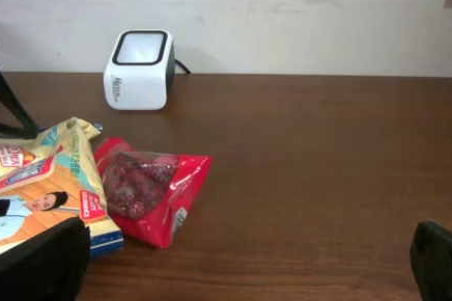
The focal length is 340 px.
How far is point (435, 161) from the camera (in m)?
0.401
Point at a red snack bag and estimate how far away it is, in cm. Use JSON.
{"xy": [151, 181], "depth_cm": 30.1}
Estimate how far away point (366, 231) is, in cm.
30.7
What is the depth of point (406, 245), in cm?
29.5
